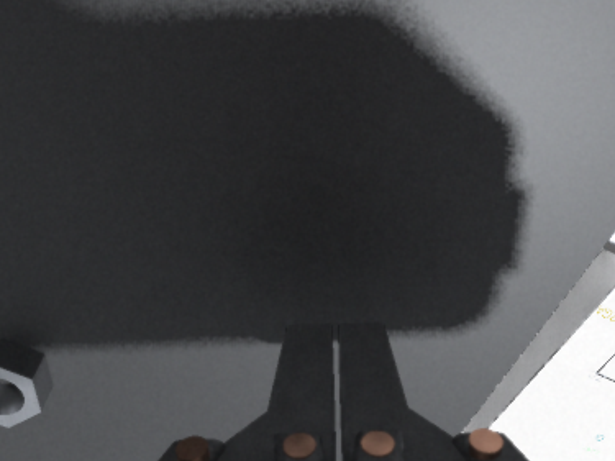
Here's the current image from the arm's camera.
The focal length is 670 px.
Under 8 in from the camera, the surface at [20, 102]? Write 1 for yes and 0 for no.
1
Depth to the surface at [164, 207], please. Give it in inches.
The camera is 5.1 in from the surface at [164, 207].
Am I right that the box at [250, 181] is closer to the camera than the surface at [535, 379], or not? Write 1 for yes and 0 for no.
1
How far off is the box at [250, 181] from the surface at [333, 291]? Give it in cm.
About 3.0 cm.
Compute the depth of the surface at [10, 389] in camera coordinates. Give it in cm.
The surface at [10, 389] sits about 15.2 cm away.
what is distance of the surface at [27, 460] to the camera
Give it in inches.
6.5 in or so.
